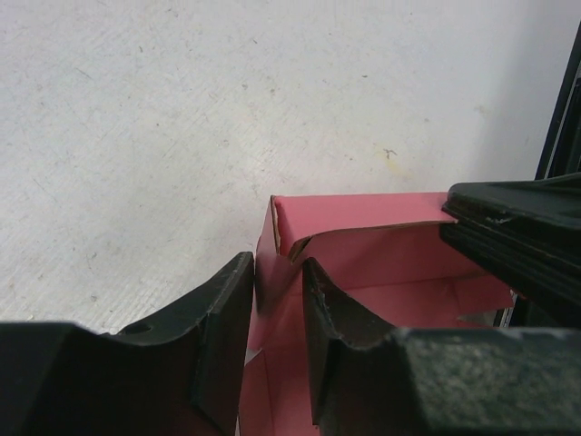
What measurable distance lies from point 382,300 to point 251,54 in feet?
0.565

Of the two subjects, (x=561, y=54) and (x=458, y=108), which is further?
(x=561, y=54)

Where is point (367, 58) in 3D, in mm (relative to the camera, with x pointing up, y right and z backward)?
(118, 57, -256)

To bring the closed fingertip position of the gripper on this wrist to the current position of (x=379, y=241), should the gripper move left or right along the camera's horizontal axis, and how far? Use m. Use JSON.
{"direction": "right", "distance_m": 0.046}

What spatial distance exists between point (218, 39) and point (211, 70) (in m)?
0.026

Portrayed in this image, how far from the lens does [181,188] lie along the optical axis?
0.189 meters

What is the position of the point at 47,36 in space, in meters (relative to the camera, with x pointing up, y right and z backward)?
(0.103, -0.135, -0.197)

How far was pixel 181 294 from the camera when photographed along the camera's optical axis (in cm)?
17.2

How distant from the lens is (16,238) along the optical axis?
0.161 m

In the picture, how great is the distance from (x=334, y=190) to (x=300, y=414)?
121 millimetres

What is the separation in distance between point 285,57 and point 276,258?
16.7 cm

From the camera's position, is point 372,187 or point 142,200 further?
point 372,187

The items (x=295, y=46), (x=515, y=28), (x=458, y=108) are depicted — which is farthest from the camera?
(x=515, y=28)

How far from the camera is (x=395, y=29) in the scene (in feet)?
0.901

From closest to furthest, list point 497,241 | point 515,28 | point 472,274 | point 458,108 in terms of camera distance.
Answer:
point 497,241
point 472,274
point 458,108
point 515,28

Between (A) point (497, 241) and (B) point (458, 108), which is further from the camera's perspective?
(B) point (458, 108)

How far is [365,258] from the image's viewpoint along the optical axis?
17.2cm

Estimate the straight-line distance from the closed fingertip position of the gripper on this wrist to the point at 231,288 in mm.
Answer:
47

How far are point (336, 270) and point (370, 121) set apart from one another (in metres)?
0.116

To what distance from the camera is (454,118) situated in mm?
260

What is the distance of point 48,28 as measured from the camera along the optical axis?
0.199m

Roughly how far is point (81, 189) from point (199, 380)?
0.481ft

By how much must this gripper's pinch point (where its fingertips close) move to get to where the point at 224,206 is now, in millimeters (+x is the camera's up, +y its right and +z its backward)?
(25, -29, -43)

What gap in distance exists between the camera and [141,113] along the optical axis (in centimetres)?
19.7

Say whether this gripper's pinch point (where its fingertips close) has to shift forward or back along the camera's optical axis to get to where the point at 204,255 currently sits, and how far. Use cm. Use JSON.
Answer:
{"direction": "forward", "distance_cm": 3.2}

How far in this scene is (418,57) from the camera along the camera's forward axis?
271 mm

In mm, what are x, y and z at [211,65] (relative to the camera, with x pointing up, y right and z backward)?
(96, -47, -219)
